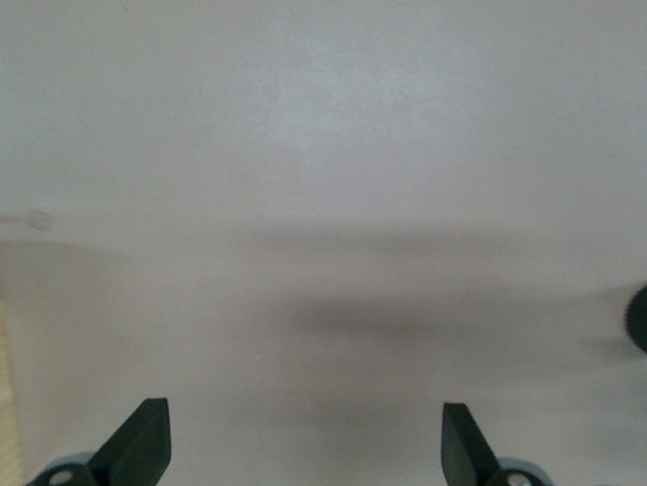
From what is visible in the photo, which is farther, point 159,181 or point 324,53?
point 159,181

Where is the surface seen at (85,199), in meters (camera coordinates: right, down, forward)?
(-0.274, -0.050, 0.541)

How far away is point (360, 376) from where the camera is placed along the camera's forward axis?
553 millimetres

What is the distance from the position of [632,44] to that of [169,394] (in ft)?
2.138

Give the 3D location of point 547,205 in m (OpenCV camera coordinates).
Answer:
(0.245, -0.041, 0.496)

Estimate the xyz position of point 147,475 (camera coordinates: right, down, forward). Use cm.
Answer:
(-5.1, 6.7, 13.5)

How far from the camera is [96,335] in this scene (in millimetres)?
573

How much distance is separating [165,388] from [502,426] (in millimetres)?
415

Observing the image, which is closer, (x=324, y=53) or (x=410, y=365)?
(x=324, y=53)

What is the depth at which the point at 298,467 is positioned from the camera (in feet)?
1.916

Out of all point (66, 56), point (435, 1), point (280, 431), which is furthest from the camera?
point (280, 431)

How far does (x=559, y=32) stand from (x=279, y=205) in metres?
0.344

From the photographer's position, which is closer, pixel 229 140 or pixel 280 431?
pixel 229 140

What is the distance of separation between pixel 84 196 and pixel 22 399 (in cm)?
28.1

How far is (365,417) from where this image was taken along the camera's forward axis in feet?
1.845

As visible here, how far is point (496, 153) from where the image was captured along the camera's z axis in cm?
49.0

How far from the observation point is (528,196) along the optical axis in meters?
0.496

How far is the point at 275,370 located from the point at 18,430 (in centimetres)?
35.2

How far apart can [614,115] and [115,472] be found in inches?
21.25

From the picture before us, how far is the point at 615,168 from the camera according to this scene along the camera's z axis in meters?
0.483

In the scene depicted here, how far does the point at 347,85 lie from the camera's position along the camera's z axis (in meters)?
0.491

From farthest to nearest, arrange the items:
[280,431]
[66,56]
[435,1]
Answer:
[280,431] → [66,56] → [435,1]

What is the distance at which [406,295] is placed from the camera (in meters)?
0.529
